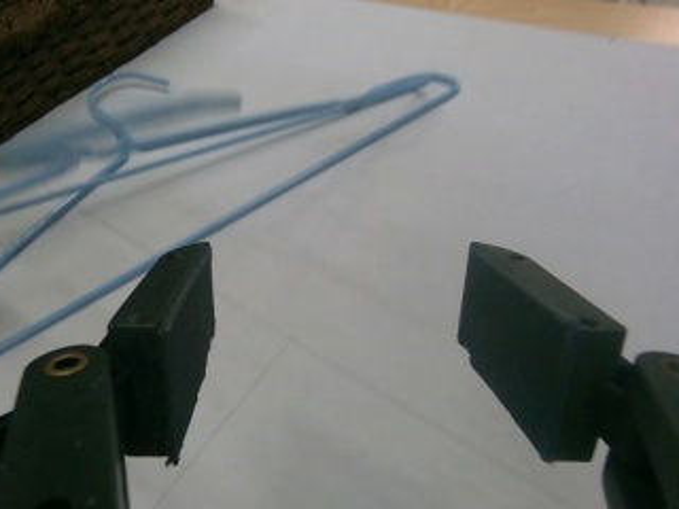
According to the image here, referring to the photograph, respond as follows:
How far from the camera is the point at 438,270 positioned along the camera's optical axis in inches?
8.63

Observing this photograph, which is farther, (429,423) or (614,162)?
(614,162)

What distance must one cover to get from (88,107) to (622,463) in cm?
38.6

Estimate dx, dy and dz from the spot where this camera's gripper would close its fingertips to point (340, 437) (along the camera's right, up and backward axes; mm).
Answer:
(2, -63, -61)

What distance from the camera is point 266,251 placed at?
0.235 meters

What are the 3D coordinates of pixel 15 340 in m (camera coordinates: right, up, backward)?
(-0.157, -0.042, -0.209)

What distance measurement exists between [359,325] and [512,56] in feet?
0.765

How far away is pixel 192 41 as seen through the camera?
0.390 meters

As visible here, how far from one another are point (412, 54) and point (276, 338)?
24.3 cm

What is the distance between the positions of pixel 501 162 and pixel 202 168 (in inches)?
6.87

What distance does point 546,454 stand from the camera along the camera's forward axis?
78 mm

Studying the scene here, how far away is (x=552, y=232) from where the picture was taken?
8.97 inches

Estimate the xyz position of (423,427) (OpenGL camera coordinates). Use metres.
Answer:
(0.031, -0.064, -0.175)

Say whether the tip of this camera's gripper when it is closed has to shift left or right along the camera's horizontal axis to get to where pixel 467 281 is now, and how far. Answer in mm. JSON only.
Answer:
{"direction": "right", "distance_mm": 29}

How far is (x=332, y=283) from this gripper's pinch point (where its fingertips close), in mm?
107

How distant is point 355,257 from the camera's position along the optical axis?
22.8 centimetres

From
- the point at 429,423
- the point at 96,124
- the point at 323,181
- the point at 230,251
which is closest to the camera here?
the point at 429,423

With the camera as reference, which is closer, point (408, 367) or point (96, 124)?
point (408, 367)

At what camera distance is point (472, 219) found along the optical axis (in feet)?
0.778

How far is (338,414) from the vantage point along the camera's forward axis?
18.0 centimetres

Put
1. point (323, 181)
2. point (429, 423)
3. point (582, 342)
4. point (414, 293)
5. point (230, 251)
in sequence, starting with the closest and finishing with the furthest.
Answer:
point (582, 342)
point (429, 423)
point (414, 293)
point (230, 251)
point (323, 181)

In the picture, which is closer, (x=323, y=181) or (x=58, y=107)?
(x=323, y=181)

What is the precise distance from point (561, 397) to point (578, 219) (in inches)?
7.07

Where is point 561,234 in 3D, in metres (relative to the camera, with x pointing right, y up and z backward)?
(0.103, 0.009, -0.227)

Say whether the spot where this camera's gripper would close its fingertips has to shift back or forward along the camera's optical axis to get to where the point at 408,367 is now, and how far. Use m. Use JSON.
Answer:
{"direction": "forward", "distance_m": 0.077}

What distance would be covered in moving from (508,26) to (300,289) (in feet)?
0.877

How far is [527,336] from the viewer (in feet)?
0.271
